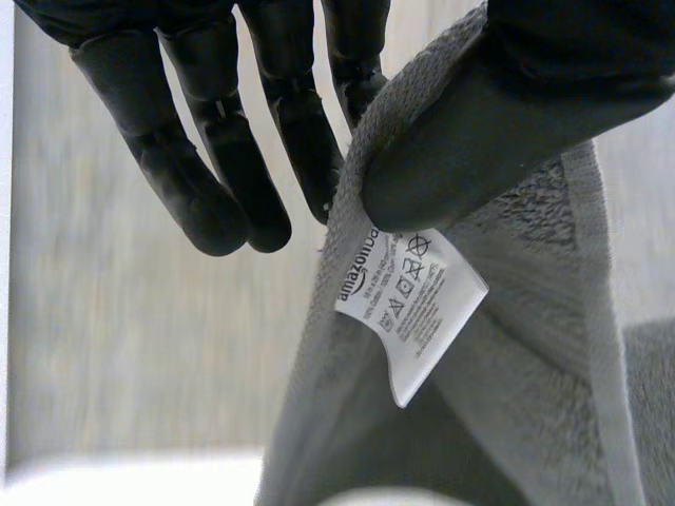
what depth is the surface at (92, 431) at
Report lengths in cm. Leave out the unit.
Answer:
55.7
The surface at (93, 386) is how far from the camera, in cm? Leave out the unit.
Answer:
55.6
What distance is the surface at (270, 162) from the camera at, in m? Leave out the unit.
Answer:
0.587
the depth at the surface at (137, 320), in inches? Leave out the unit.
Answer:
22.2
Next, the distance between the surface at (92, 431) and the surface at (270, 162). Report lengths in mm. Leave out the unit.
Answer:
442
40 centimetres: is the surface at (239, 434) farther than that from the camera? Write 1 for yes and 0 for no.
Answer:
1
